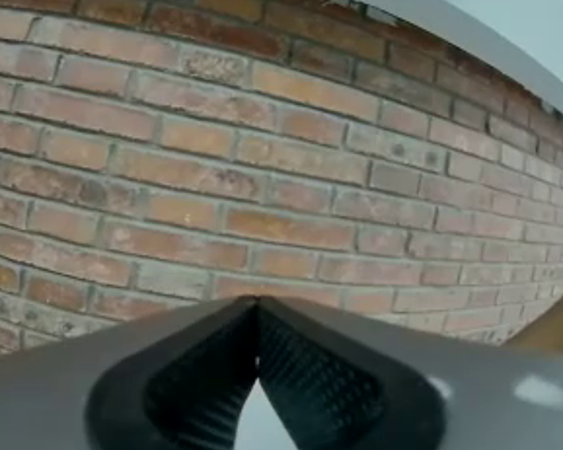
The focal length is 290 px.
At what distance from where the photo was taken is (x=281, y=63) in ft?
1.34

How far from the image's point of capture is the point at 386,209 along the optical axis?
0.52m

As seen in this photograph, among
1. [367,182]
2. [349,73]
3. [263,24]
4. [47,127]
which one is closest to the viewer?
[47,127]

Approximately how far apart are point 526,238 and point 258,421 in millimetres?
788

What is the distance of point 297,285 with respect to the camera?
501mm

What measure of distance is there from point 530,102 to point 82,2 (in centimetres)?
101.3

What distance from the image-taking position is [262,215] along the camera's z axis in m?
0.46

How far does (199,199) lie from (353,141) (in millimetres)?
269

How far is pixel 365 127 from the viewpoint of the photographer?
1.556ft

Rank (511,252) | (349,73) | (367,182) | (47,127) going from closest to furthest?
(47,127) < (349,73) < (367,182) < (511,252)

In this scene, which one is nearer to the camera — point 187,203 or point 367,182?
point 187,203

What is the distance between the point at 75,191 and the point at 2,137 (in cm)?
14.6

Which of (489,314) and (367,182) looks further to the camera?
(489,314)

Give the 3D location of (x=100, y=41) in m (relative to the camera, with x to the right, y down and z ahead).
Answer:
(-0.265, -0.256, 0.326)

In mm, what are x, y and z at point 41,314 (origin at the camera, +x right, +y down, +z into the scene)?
(-374, 162, 392)

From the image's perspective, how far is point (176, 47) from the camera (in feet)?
1.18

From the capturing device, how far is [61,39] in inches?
12.09

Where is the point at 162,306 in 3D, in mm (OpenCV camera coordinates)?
(-182, 133, 444)

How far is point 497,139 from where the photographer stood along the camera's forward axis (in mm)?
584

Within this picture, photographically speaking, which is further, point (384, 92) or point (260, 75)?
point (384, 92)

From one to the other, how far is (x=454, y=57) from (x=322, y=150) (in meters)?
0.37

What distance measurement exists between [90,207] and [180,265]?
0.16 meters

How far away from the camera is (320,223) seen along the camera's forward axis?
48.9 centimetres
